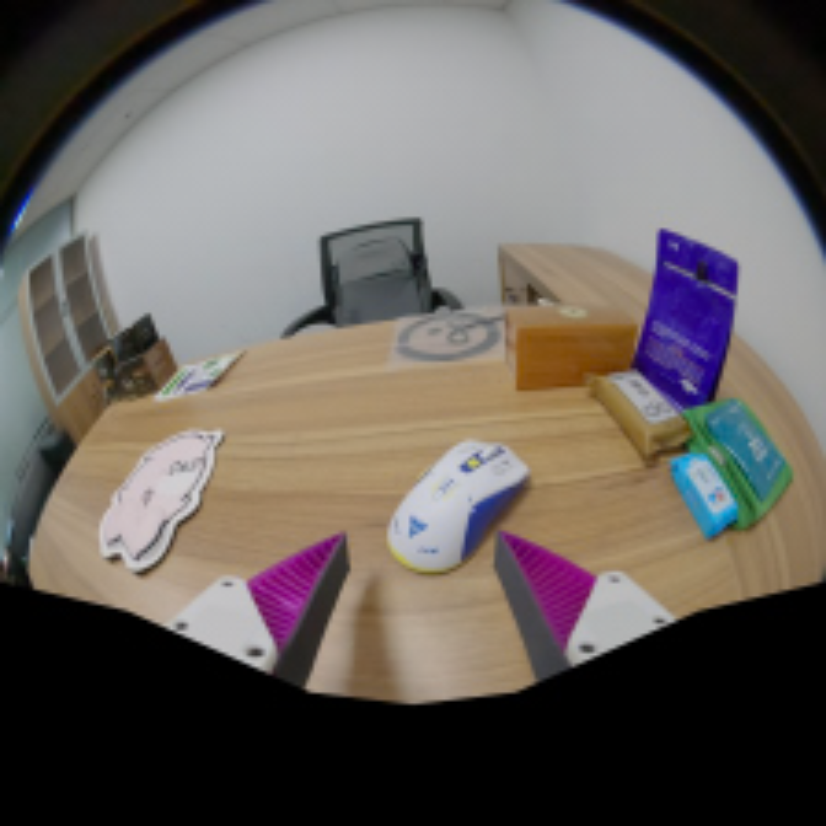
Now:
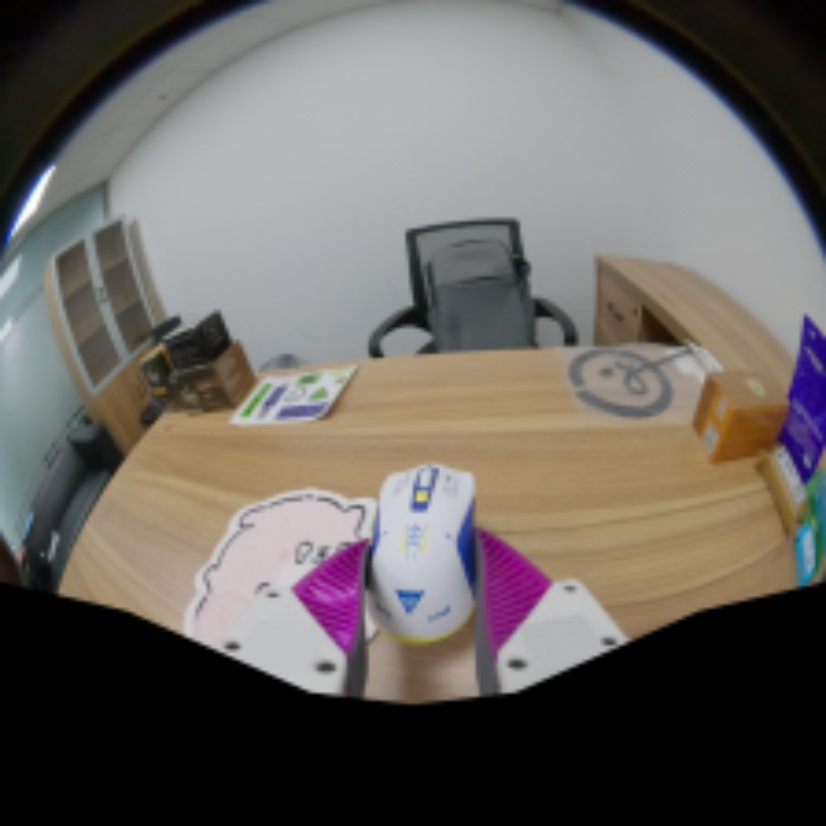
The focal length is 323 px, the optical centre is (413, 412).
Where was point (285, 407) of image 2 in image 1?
[191, 384]
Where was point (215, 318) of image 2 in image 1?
[147, 319]
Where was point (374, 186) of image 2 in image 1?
[299, 197]
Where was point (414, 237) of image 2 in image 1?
[327, 242]
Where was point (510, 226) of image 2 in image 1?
[414, 225]
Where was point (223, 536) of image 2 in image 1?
[133, 469]
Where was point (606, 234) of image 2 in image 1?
[518, 225]
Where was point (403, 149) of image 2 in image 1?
[326, 161]
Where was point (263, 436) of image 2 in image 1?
[172, 405]
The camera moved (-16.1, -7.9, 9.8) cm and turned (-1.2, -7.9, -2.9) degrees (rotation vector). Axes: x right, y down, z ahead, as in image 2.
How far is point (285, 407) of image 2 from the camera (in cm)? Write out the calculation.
In image 1: (191, 384)
Lens distortion: too large to triangulate
Depth ~ 48.2 cm
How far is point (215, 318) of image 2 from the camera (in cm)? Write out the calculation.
In image 1: (147, 319)
Lens distortion: too large to triangulate
Depth ~ 47.2 cm
